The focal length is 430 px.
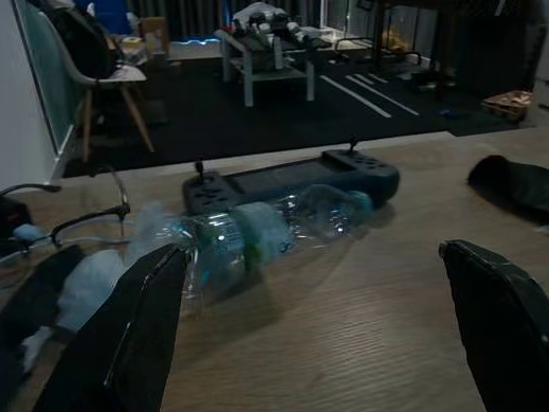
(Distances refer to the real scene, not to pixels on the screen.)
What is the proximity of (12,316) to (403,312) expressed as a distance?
25.1 centimetres

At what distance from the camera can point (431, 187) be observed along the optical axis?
46.9 cm

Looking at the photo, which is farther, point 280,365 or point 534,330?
point 280,365

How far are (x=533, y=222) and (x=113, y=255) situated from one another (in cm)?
37.0

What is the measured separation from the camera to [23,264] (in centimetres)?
33.9

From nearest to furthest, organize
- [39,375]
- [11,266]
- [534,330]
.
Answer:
[534,330], [39,375], [11,266]

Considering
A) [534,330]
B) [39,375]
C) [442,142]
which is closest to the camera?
[534,330]

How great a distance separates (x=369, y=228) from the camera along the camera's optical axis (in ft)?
1.307

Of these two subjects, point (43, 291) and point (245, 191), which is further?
point (245, 191)

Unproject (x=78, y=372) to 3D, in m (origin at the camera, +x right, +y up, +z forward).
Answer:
(-0.029, -0.025, 0.067)

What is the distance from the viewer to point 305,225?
1.137 ft

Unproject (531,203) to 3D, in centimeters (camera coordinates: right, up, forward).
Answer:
(24.6, 0.2, 41.0)

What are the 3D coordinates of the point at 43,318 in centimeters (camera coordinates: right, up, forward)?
(-14.1, -6.9, 27.2)

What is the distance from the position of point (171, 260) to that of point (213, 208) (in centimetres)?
26.3

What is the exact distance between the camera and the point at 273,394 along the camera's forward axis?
248 mm

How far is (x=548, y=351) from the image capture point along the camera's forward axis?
6.8cm

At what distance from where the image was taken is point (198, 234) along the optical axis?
295mm

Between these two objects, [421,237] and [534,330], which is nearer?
[534,330]

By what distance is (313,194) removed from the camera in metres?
0.362

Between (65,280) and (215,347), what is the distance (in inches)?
4.36

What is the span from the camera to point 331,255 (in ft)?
1.191

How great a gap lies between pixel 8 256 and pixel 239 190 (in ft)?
0.621

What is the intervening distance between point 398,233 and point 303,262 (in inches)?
3.82
